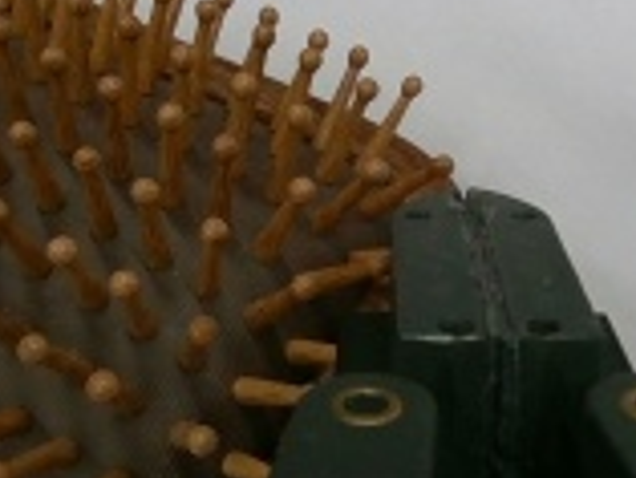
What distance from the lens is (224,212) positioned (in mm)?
105

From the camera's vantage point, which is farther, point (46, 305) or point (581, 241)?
point (581, 241)

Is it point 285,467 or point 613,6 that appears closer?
point 285,467

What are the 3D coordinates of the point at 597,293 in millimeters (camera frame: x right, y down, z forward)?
(43, 8, 134)

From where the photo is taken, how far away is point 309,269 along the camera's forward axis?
0.340ft

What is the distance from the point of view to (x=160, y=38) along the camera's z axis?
0.386ft

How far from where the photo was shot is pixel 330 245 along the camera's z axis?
0.349 feet

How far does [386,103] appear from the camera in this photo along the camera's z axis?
0.506ft

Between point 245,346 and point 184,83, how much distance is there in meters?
0.038

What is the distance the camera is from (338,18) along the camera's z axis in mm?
165

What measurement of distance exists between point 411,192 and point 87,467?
1.97 inches

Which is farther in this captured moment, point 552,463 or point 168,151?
point 168,151

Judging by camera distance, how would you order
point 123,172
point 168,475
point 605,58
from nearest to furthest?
point 168,475 → point 123,172 → point 605,58

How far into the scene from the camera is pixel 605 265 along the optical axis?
0.137 meters

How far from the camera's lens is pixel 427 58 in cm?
16.0

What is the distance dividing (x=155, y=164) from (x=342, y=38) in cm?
6.2

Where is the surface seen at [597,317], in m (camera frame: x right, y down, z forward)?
(0.027, 0.008, 0.084)

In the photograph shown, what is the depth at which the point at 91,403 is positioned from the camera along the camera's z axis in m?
0.095

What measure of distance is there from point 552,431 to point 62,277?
0.187 feet

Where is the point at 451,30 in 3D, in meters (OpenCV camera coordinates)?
(0.025, -0.039, 0.163)

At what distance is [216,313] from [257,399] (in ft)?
0.040

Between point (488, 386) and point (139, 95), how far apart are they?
6.7 cm

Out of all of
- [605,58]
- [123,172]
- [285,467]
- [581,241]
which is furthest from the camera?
[605,58]
